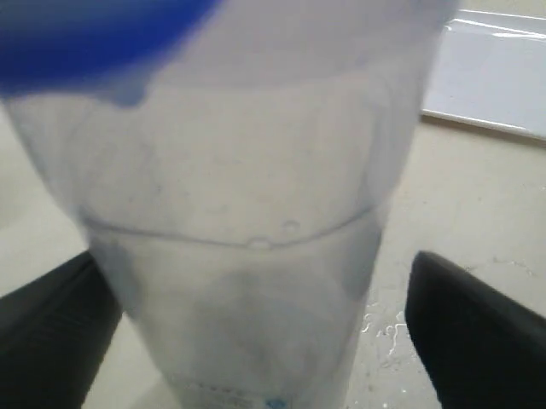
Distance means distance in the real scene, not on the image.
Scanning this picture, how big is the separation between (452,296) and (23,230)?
0.766 ft

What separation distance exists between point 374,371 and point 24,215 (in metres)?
0.210

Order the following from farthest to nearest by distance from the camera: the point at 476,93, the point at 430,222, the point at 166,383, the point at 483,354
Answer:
the point at 476,93 > the point at 430,222 > the point at 166,383 > the point at 483,354

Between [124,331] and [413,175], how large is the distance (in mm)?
180

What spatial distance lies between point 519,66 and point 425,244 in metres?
0.192

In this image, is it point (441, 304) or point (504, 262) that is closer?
point (441, 304)

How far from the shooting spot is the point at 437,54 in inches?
13.33

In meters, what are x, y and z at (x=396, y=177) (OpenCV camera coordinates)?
(0.075, -0.005, 0.254)

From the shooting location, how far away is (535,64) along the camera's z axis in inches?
12.68

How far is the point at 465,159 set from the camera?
0.260m

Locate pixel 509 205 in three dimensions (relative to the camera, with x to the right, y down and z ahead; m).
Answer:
(0.132, 0.011, 0.235)

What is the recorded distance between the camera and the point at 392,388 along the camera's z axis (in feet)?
0.547

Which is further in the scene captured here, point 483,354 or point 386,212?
point 386,212

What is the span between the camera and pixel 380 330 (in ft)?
0.608

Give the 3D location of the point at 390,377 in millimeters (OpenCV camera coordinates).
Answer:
(47, 77, 170)

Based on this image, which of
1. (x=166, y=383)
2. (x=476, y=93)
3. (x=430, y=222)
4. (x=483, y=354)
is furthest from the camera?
(x=476, y=93)

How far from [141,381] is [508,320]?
0.505ft

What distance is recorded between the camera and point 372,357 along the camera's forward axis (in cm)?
17.7

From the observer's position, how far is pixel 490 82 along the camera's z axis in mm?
308

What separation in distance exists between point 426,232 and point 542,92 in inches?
6.13

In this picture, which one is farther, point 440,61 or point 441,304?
point 440,61

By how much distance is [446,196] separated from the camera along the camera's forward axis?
242 millimetres

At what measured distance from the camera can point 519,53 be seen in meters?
0.335
